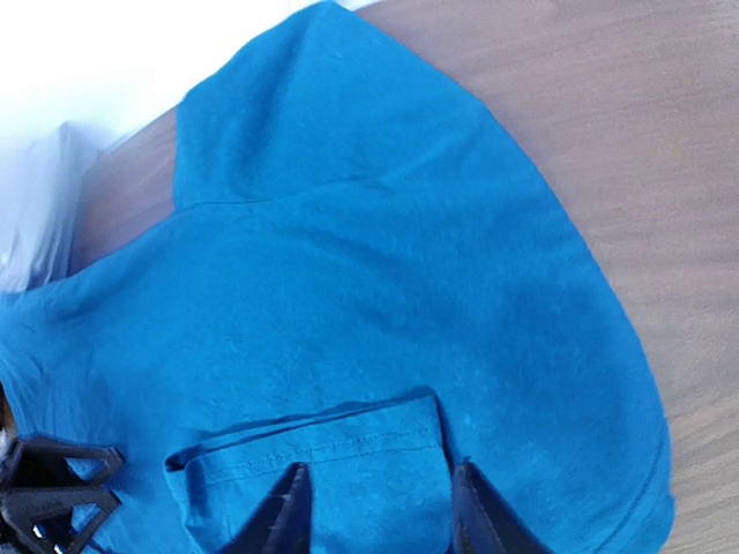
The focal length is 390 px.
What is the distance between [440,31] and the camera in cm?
19.1

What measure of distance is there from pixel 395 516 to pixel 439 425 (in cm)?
4.6

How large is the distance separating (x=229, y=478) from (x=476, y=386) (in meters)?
0.139

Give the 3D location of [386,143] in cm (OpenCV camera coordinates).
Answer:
(0.5, -6.4, 18.4)

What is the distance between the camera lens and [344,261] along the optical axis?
18.1cm

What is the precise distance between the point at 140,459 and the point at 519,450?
244mm

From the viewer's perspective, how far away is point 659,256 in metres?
0.128

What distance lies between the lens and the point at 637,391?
0.110 metres

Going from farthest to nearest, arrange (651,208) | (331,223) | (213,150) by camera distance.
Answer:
(213,150) → (331,223) → (651,208)

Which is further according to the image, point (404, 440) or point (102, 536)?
point (102, 536)

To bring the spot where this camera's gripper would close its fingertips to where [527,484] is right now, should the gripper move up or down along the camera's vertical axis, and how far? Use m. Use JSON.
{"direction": "down", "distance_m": 0.023}

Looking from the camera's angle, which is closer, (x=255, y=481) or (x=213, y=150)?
(x=255, y=481)

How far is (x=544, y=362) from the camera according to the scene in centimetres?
13.1

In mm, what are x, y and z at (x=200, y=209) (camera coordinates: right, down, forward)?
(-107, -40, 221)

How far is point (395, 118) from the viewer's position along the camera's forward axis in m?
0.185

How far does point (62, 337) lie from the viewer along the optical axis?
281 millimetres

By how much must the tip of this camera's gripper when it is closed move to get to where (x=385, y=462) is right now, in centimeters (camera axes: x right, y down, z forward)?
(0.2, 2.4, 5.9)

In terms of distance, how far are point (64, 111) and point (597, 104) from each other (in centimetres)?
44.8

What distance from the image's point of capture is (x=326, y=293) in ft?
0.597

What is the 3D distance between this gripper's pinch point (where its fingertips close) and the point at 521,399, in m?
0.066

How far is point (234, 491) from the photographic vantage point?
177mm

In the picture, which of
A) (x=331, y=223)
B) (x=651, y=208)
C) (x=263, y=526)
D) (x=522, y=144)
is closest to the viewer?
(x=263, y=526)

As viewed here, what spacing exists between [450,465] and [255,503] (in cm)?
10.7

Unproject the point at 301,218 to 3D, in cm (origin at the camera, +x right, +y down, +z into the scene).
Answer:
(-3.7, -2.8, 19.5)

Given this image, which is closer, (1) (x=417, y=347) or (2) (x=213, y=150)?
(1) (x=417, y=347)

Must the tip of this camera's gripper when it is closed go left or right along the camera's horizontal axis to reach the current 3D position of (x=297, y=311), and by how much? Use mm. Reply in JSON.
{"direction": "left", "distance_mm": 39}

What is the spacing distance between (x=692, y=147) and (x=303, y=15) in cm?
23.3
